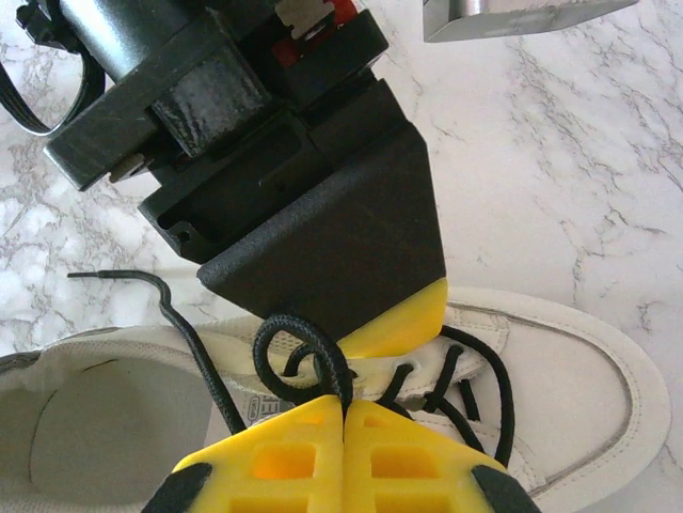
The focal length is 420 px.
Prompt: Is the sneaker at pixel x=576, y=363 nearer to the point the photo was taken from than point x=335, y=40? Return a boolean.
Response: false

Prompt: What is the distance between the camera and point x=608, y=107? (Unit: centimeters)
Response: Around 25.9 centimeters.

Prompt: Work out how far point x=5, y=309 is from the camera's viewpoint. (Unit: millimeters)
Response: It's about 216 millimeters away.

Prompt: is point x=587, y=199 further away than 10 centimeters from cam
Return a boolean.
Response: true

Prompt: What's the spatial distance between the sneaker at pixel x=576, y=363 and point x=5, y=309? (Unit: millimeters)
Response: Roughly 277 millimeters.

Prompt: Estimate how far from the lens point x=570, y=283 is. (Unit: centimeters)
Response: That's 20.7 centimeters.

